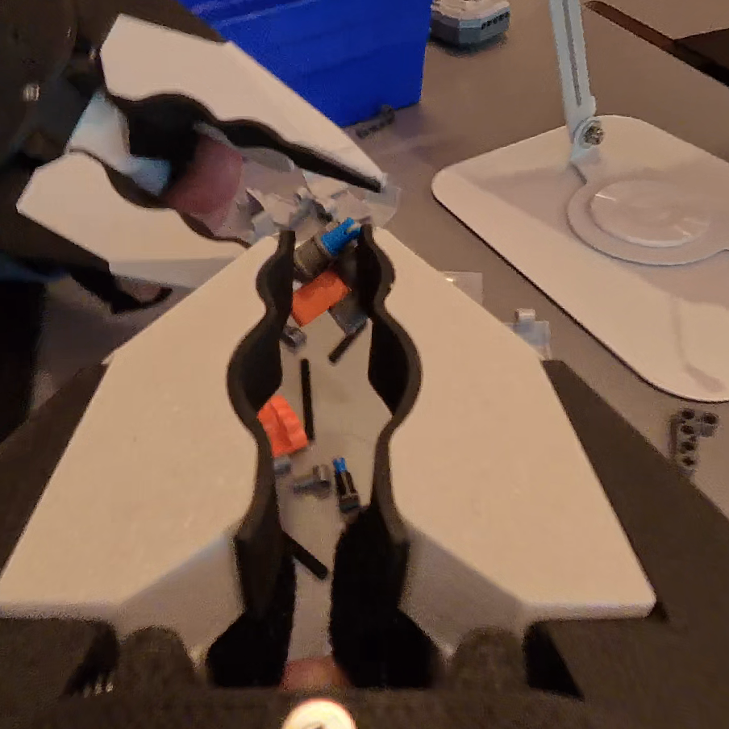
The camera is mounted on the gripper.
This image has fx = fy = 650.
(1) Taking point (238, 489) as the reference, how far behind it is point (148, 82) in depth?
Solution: 11.2cm.
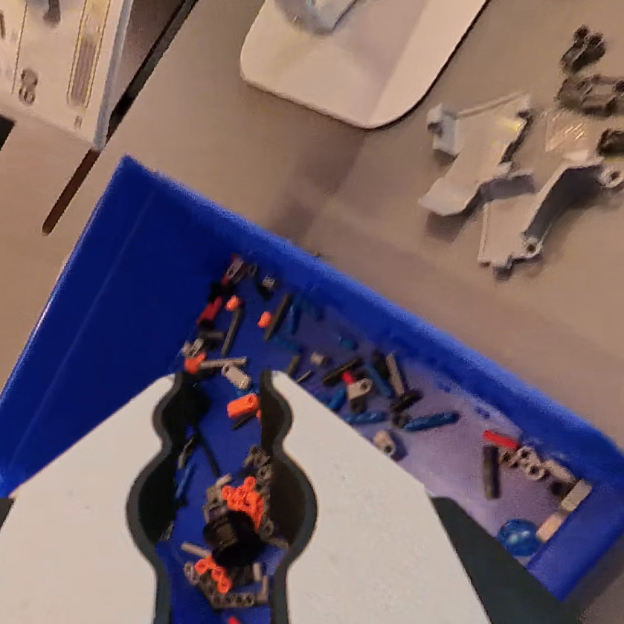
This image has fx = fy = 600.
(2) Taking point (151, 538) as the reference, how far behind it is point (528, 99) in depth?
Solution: 23.4cm.
